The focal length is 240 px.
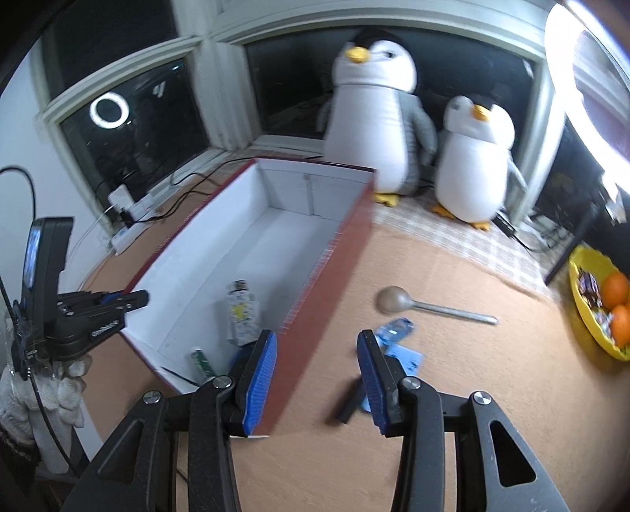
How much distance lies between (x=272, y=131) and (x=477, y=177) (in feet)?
1.827

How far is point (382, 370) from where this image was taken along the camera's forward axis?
0.084 meters

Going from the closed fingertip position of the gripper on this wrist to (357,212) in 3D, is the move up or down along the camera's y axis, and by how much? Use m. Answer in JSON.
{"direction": "up", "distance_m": 0.101}

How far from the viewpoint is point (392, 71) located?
24.7 cm

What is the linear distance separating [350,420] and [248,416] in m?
0.183

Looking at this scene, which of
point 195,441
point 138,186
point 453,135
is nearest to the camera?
point 195,441

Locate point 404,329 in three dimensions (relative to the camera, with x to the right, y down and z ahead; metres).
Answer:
(0.094, 0.060, 0.245)

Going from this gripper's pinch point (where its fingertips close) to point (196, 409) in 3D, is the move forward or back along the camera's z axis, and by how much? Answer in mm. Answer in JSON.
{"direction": "back", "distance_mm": 68}

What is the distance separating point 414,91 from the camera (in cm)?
28.7

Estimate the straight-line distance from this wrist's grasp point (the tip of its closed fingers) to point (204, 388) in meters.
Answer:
0.071

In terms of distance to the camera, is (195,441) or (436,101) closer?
(195,441)

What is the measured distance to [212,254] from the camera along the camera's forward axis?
0.329 meters

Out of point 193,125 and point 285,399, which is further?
point 193,125

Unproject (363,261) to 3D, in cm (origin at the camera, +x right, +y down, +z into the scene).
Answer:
(6.4, -1.7, 32.9)

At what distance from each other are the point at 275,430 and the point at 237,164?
0.592 metres

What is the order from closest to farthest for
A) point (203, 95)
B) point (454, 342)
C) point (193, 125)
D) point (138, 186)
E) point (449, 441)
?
point (449, 441) → point (454, 342) → point (138, 186) → point (203, 95) → point (193, 125)

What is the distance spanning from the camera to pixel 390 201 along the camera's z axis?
39.6 cm

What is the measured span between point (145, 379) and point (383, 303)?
1.084ft

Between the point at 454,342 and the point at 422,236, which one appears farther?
the point at 422,236

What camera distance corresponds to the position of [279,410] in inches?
8.19

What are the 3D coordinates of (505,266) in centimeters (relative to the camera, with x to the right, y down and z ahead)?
(29.6, -1.1, 29.7)

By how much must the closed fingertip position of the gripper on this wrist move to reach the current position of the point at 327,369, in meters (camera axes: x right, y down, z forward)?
(0.010, 0.066, 0.117)

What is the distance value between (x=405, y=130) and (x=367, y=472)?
448 millimetres

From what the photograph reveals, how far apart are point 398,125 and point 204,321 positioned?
0.398m

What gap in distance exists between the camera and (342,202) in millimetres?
347

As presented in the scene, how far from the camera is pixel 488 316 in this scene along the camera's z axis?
0.830ft

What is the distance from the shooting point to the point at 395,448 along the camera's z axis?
18.5cm
